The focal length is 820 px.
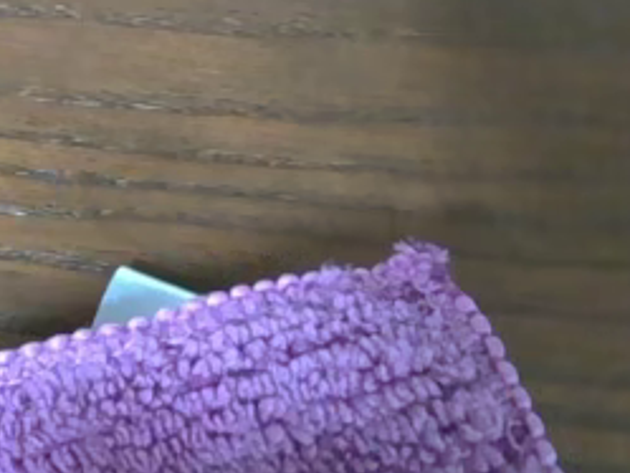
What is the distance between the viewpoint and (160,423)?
9.4cm

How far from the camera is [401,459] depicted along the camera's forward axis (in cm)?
9.5

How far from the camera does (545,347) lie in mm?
109

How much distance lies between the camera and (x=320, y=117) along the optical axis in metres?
0.112

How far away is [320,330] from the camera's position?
0.096 m

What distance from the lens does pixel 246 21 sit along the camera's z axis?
0.373ft

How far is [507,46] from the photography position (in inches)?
4.66

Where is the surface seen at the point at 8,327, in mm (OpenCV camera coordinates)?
(-38, 11, 100)

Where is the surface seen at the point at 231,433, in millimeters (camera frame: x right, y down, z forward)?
(-10, 23, 94)

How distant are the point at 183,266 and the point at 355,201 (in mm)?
24

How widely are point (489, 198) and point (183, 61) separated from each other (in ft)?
0.147

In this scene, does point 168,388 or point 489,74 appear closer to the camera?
point 168,388

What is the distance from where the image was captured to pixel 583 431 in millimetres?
108

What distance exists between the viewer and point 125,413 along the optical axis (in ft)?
0.308

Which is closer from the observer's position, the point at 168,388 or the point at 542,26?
the point at 168,388

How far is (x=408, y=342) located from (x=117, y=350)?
34mm

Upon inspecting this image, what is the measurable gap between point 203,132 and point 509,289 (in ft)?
0.149

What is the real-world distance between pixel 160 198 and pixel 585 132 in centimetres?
5.9

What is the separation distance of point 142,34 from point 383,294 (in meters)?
0.048

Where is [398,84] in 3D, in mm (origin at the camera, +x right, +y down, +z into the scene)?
(11, -20, 115)
